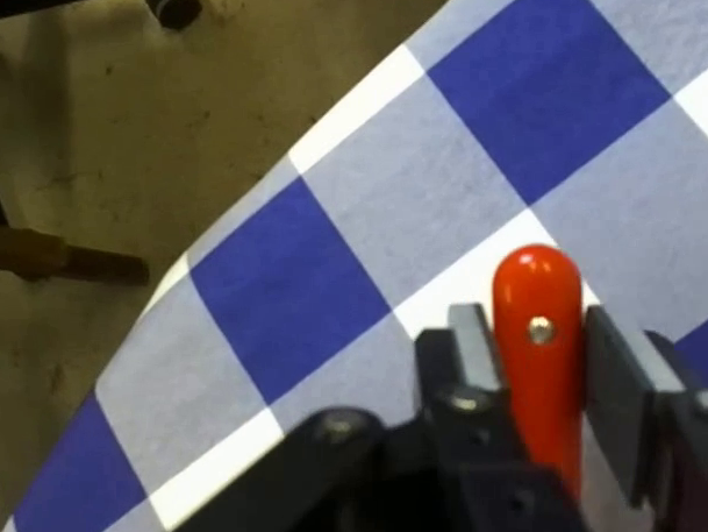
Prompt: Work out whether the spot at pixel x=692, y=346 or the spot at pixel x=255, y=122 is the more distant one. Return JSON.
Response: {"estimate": "spot at pixel x=255, y=122"}

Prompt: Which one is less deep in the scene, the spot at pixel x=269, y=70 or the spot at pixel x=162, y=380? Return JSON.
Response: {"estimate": "spot at pixel x=162, y=380"}

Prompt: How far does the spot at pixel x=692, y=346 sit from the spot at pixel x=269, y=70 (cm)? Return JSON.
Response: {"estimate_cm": 95.1}

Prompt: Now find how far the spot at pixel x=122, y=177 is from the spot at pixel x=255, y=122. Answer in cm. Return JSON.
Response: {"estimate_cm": 20.2}

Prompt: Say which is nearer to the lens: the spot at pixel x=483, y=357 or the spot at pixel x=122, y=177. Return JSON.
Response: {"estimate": "spot at pixel x=483, y=357"}

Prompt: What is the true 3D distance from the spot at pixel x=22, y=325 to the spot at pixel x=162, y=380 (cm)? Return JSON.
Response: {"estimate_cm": 105.3}

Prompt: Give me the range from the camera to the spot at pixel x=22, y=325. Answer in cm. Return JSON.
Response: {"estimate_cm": 119.4}

